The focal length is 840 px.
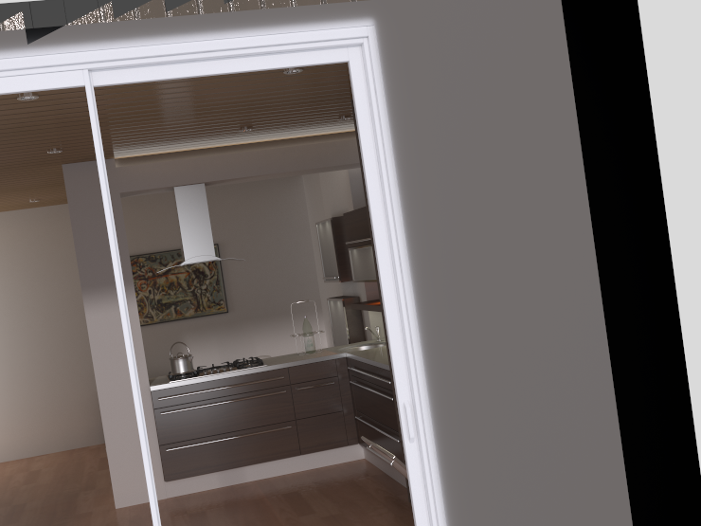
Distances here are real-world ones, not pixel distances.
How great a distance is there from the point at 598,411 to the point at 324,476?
10.9ft

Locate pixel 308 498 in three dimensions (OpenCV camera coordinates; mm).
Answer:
(-304, 1696, 6012)

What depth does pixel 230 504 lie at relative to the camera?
6.10 meters

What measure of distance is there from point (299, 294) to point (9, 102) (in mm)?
5908

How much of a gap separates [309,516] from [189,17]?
3555 mm

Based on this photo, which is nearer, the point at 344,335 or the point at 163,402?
the point at 163,402

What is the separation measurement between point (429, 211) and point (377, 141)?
0.36 meters

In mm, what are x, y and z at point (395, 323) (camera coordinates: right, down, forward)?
(185, 251, 3476)

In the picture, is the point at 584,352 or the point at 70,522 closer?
the point at 584,352

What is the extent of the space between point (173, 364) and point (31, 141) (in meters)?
2.15

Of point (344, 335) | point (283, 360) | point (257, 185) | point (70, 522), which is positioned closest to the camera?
point (70, 522)

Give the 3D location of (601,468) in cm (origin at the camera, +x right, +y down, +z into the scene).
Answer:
(107, 88, 365)

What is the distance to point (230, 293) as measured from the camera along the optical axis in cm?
961

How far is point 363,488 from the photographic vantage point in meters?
6.07

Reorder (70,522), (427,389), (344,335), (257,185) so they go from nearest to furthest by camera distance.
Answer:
(427,389) < (70,522) < (344,335) < (257,185)

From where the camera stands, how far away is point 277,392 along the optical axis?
665 cm

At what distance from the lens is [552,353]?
11.8ft

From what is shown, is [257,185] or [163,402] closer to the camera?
[163,402]

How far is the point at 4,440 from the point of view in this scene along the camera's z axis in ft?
29.2

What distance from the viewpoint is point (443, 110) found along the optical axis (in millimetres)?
3498

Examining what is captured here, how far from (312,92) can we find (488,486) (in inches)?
105

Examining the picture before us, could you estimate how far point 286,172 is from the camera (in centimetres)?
691

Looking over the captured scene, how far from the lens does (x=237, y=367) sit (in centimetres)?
675
